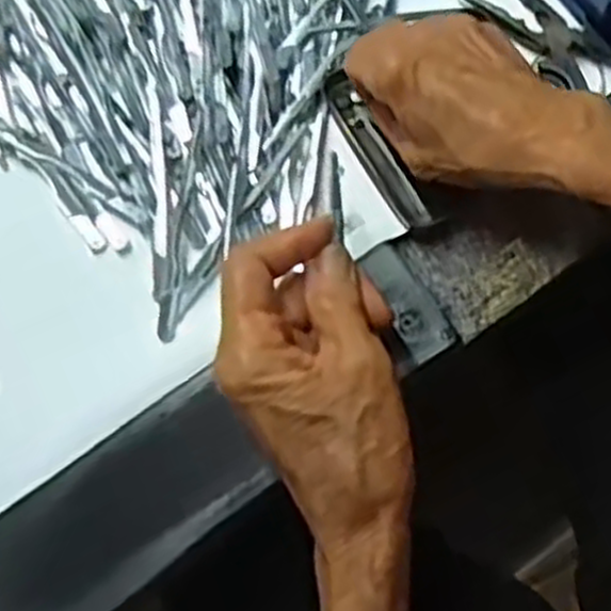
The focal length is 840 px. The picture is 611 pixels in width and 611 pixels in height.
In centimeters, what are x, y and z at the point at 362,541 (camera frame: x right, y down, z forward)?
(2.1, 7.5, 30.1)

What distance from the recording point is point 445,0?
16.82 inches

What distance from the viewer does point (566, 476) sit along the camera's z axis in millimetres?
584

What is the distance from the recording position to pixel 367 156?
1.322ft

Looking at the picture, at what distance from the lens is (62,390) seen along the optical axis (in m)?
0.472

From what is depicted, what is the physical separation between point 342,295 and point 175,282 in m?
0.106

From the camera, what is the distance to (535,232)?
1.279 feet

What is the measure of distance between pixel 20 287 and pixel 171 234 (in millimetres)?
108

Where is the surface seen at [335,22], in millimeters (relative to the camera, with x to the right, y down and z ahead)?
(14, -145, 419)

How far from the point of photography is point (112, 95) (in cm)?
41.8

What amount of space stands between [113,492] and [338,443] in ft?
0.407

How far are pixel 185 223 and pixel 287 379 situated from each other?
5.16 inches

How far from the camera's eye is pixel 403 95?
0.333 m

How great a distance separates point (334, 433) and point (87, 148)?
19.9 centimetres

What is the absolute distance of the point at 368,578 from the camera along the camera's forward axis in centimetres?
30.0

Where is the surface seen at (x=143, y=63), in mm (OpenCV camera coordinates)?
(-78, -119, 417)

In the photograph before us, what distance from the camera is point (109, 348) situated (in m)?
0.491
